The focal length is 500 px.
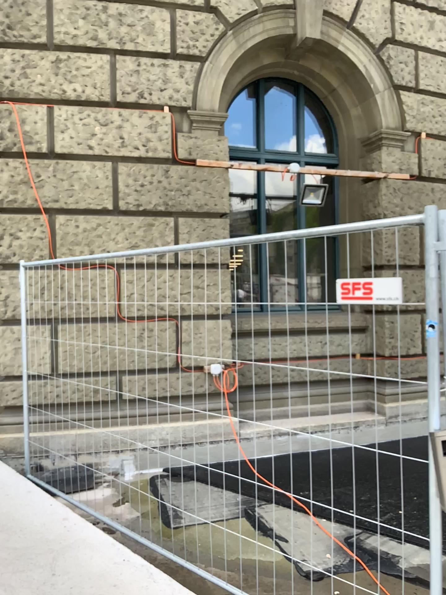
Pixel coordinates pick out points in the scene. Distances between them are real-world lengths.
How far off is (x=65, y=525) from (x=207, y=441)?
1844 mm

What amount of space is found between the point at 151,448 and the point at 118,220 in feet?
7.18

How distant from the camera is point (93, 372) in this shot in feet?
15.5

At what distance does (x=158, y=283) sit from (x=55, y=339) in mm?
1076

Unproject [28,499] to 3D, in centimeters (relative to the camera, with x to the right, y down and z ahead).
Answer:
(-138, 143, 351)

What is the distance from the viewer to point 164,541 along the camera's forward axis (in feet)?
11.0

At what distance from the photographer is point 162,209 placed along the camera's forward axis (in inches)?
190

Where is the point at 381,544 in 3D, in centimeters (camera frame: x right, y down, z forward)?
(97, 153, 307)

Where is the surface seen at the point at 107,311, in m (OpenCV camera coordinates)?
(-1.10, 0.15, 4.67)

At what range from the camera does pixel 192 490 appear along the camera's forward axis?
13.5 feet

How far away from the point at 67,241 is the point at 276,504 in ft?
9.62

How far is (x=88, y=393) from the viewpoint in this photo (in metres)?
4.71

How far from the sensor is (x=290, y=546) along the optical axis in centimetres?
326

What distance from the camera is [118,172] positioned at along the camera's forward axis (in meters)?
4.75

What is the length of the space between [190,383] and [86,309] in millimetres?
1230

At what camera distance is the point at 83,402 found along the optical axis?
469 cm

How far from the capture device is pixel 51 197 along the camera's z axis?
4621mm

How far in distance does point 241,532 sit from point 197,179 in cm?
316
